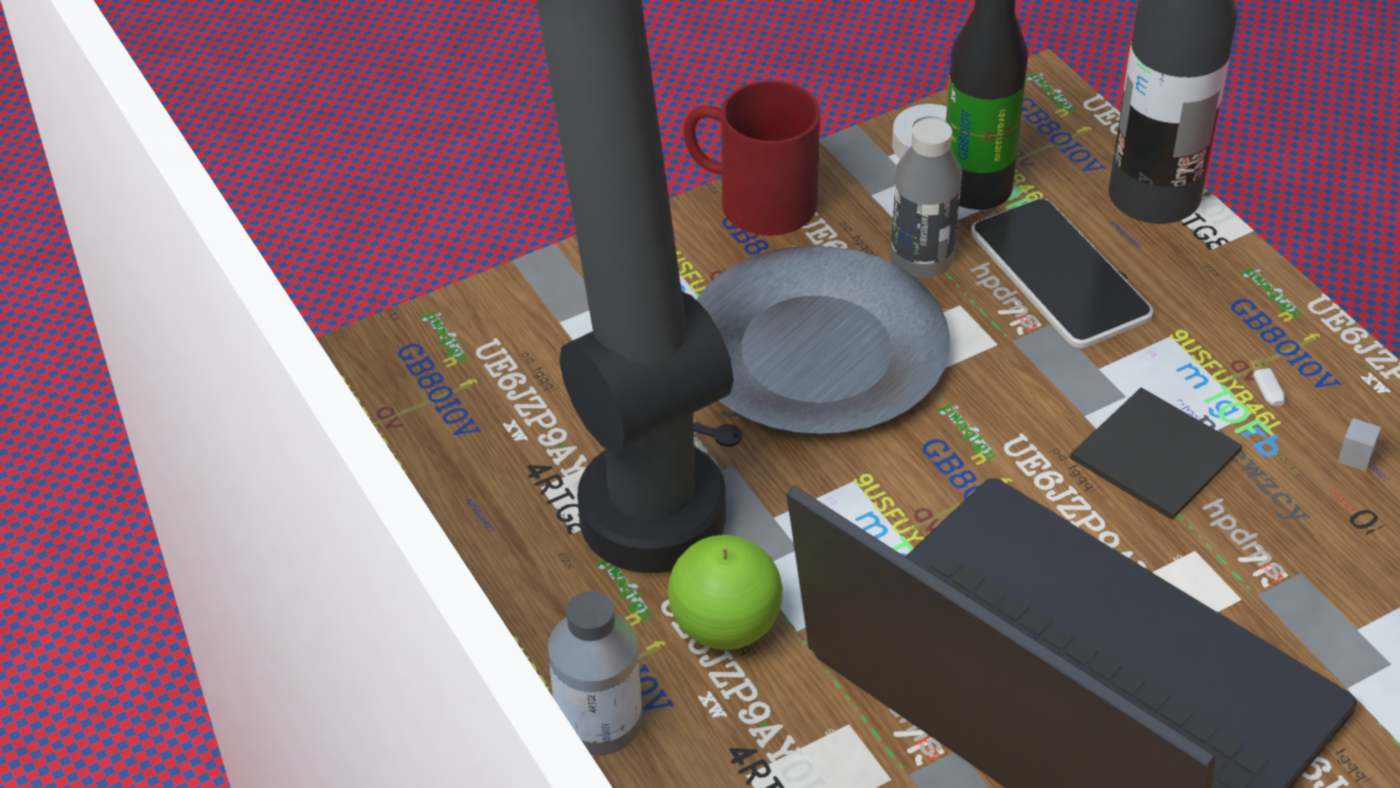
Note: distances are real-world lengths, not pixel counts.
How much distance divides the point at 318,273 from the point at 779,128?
1.375m

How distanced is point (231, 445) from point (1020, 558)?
57.5 centimetres

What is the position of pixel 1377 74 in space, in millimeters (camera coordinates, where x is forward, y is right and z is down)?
(3348, 1009, -476)

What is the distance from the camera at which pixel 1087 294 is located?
175.9 cm

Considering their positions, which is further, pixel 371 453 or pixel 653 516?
pixel 653 516

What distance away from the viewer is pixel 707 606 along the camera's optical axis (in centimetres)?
148.8

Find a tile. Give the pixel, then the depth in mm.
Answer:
[1156, 452], 1646 mm

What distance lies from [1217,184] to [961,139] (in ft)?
4.872

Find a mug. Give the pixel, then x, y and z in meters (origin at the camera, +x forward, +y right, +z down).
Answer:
(759, 169), at (1.773, 0.047, -0.177)

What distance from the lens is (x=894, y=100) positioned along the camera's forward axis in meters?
3.321

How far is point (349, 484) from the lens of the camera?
3.356ft

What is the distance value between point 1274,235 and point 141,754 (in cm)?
165.7

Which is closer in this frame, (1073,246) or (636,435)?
(636,435)

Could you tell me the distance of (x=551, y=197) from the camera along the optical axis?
10.440 ft

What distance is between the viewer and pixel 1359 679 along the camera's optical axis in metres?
1.511

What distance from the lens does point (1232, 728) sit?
1471mm

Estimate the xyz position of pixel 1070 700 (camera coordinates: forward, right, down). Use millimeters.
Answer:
(1299, 214, 177)

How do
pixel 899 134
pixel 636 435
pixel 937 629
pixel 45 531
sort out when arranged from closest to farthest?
pixel 937 629
pixel 636 435
pixel 899 134
pixel 45 531

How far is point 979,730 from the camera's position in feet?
4.655
